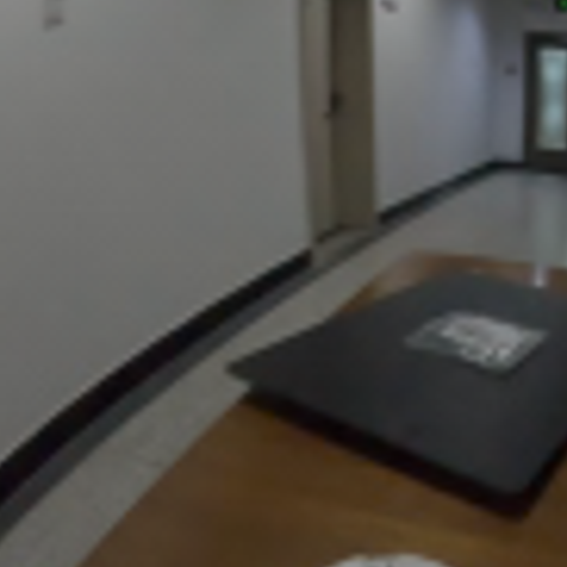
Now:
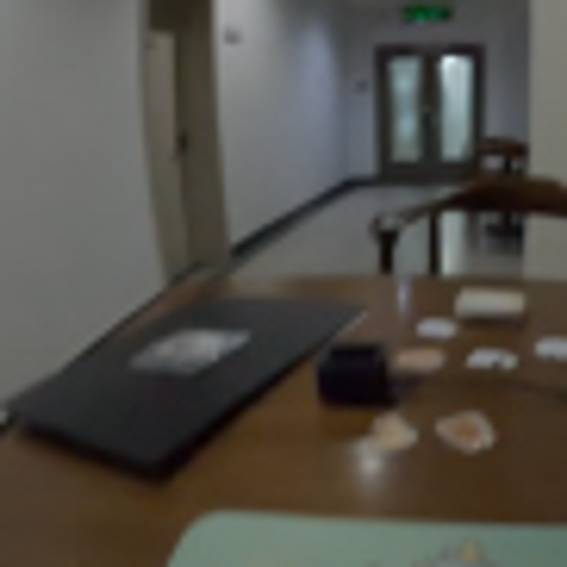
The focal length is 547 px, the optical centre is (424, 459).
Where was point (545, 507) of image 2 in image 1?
out of view
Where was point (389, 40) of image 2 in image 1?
[539, 27]
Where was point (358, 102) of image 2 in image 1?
[506, 85]
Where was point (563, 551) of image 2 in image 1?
out of view
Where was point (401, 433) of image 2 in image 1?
out of view
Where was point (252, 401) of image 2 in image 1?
out of view
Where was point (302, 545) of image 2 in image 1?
out of view
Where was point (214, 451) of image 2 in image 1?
out of view
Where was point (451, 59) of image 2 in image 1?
out of view
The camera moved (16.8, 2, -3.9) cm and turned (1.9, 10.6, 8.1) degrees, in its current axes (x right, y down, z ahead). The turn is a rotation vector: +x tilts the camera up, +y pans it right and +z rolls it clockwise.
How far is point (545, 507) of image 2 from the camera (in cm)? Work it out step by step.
In image 1: out of view, so can't triangulate
Estimated depth ≈ 30.0 cm
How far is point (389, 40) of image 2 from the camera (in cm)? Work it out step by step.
In image 1: (539, 27)
Lens distortion: too large to triangulate
Estimated depth ≈ 527.3 cm
